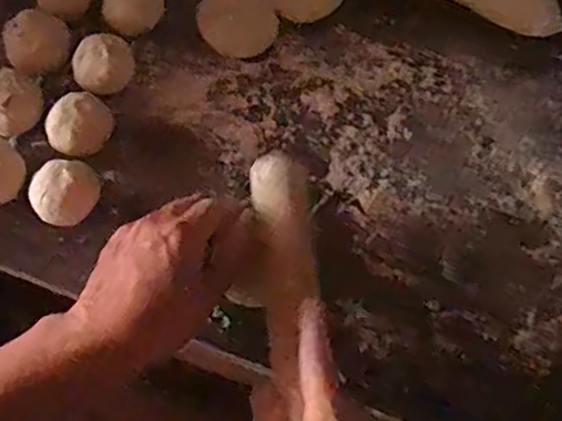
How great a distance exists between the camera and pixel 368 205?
1.738 feet

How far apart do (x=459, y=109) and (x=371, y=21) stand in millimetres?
109

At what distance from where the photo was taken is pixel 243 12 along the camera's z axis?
1.831ft

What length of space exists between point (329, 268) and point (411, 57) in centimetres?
21.4

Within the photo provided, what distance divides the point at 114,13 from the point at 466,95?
30.5 centimetres

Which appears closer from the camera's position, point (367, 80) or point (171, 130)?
point (171, 130)

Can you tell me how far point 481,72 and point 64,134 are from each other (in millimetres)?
362

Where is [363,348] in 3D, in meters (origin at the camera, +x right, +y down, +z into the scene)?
(0.055, 0.096, 0.484)

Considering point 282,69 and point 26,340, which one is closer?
point 26,340

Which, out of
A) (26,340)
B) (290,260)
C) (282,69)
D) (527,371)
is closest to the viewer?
(26,340)

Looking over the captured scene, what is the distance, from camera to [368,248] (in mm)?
515

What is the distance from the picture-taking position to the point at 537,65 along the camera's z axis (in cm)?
60.9

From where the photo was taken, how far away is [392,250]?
1.707 feet

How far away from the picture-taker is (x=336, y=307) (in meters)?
0.49

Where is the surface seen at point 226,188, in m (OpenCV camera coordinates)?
(-0.043, -0.017, 0.504)

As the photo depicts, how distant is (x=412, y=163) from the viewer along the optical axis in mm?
553

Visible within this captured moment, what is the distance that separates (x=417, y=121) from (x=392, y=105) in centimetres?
2.3

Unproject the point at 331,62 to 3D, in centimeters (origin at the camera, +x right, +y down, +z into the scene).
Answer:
(4.2, -12.8, 56.8)

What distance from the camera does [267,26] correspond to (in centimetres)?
56.1

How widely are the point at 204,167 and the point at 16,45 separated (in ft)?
0.58

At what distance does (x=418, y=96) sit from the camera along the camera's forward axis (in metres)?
0.57

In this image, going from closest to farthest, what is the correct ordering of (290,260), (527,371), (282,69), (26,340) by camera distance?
(26,340)
(290,260)
(527,371)
(282,69)

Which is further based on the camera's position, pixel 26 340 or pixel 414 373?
pixel 414 373
